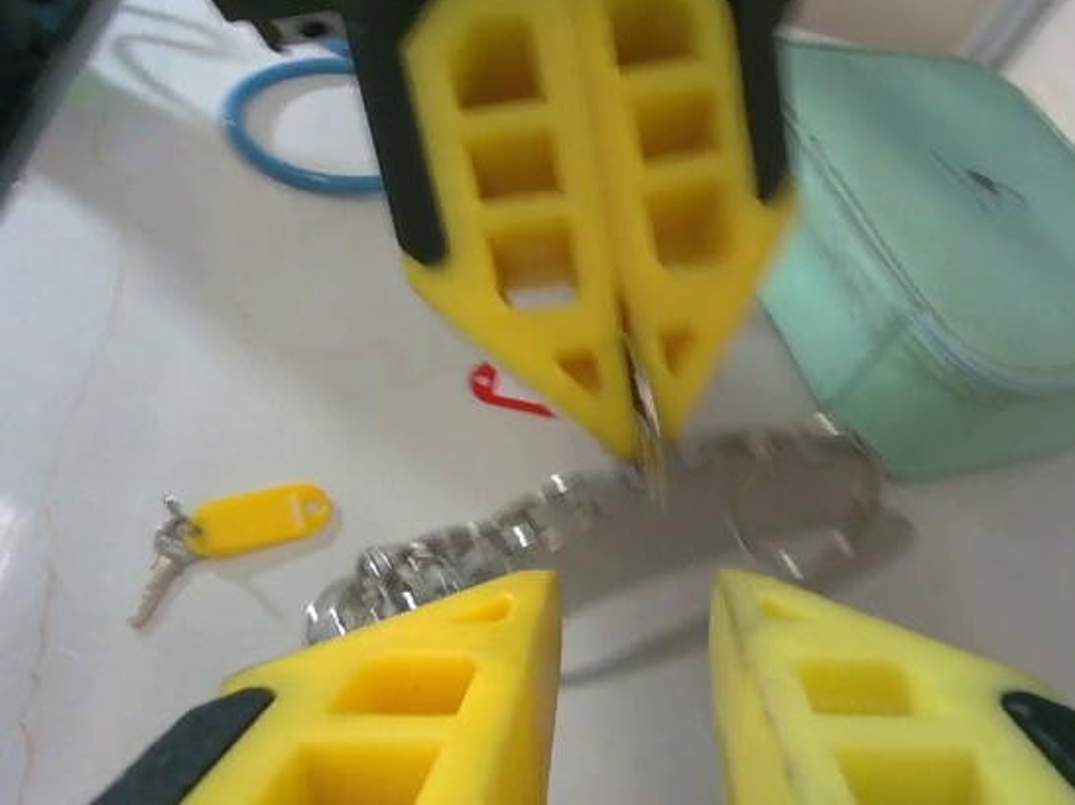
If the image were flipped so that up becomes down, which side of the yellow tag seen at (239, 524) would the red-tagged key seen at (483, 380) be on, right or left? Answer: right
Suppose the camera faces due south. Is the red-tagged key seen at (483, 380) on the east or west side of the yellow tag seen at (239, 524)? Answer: west
